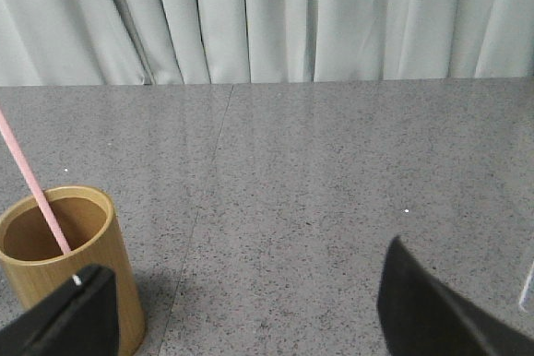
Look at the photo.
distance gripper fingertips→the bamboo cup? The Euclidean distance from the gripper fingertips to the bamboo cup is 21.0 cm.
